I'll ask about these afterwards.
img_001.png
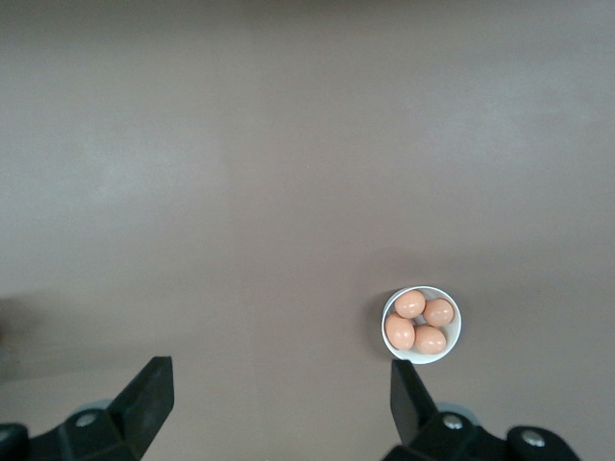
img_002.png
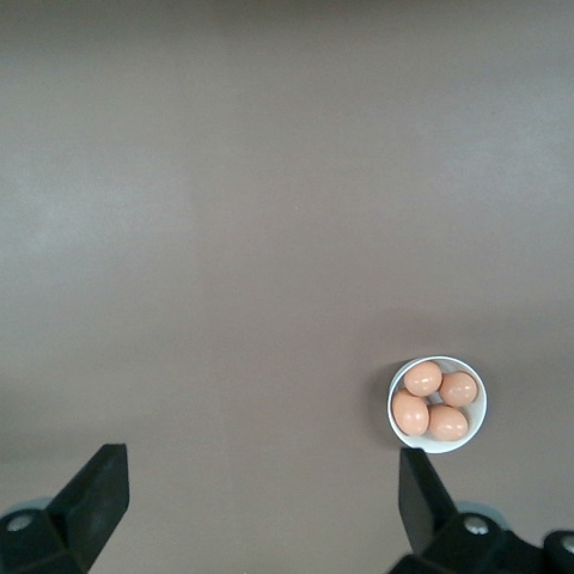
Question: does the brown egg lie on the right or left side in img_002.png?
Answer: right

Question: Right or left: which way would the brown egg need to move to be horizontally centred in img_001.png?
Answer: left

